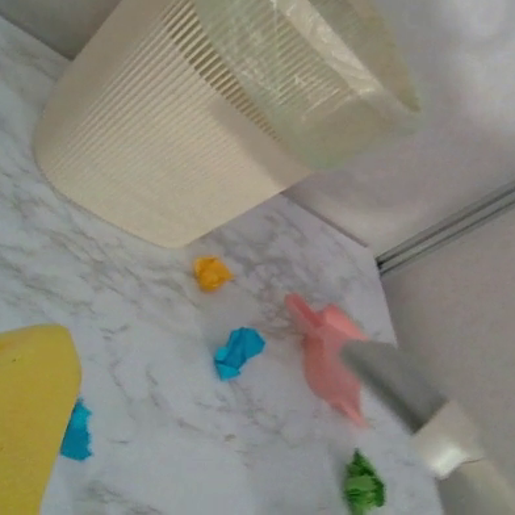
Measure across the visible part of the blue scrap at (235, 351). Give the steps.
Real size ≈ 5.5 cm
Endpoints: (217, 370), (256, 331)
Size in the image = √((256 - 217)² + (370 - 331)²) = 55 px
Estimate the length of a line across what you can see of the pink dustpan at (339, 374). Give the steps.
Real size ≈ 15.3 cm
Endpoints: (322, 308), (353, 422)
Size in the image = √((353 - 322)² + (422 - 308)²) = 118 px
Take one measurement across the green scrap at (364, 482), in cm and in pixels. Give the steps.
Real size ≈ 4.5 cm
Endpoints: (344, 482), (381, 482)
Size in the image = 381 - 344 = 37 px
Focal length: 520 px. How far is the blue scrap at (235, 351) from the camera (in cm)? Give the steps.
Depth = focal length × real size / size in the image = 520 × 5.5 / 55 = 52.0 cm
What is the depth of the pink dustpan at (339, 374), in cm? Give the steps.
Depth = focal length × real size / size in the image = 520 × 15.3 / 118 = 67.4 cm
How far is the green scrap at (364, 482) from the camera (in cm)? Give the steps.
Depth = focal length × real size / size in the image = 520 × 4.5 / 37 = 63.2 cm
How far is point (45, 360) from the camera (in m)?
0.087
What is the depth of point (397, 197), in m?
0.926
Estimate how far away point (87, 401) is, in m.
0.402
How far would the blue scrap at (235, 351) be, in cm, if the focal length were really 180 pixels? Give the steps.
Depth = focal length × real size / size in the image = 180 × 5.5 / 55 = 18.0 cm
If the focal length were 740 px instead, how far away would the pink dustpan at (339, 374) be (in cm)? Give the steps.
Depth = focal length × real size / size in the image = 740 × 15.3 / 118 = 95.9 cm
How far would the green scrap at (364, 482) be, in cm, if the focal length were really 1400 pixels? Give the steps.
Depth = focal length × real size / size in the image = 1400 × 4.5 / 37 = 170.3 cm
